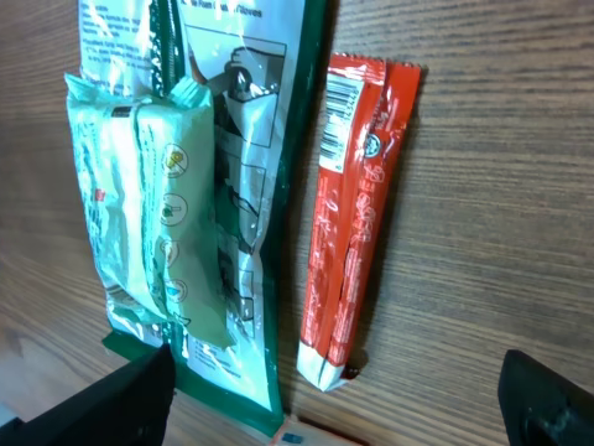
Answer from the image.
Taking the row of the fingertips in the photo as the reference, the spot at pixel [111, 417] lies below it.
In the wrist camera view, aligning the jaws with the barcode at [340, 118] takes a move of 0.001 m right and 0.046 m up.
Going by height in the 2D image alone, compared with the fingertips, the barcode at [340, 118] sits higher.
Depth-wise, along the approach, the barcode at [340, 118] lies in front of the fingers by 0.072 m.
